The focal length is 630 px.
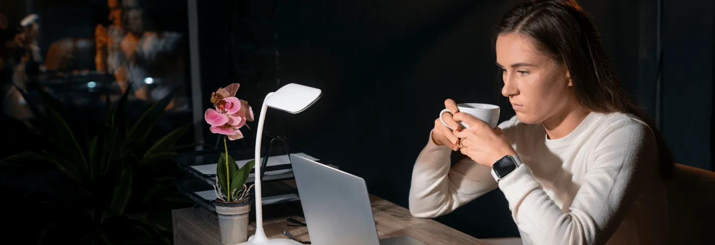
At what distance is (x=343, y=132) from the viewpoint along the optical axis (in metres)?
3.00

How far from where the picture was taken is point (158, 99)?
329 cm

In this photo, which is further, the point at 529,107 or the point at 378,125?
the point at 378,125

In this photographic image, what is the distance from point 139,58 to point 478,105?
222 cm

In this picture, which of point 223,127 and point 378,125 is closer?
point 223,127

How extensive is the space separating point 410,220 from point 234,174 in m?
0.54

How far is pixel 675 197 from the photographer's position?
163 cm

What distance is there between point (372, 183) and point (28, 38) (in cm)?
178

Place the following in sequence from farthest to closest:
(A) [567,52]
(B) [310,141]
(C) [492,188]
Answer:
1. (B) [310,141]
2. (C) [492,188]
3. (A) [567,52]

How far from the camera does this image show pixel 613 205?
137 cm

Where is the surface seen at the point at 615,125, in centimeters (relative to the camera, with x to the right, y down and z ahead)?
(61, 1, 149)

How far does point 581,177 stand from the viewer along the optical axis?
1.55 m

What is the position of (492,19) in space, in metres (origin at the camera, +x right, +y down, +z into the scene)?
(0.67, -0.51, 3.08)

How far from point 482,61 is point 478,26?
0.57ft

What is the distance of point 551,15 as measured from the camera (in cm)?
150

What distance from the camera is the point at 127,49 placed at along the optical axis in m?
3.20

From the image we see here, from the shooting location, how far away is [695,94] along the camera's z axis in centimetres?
274

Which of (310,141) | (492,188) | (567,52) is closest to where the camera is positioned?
(567,52)

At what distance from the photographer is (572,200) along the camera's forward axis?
1590 mm

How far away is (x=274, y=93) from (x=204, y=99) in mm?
1968

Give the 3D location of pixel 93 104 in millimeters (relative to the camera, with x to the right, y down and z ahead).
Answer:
(-1332, -90, 3156)

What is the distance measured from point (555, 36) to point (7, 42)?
2561 mm

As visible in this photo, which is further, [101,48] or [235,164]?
[101,48]
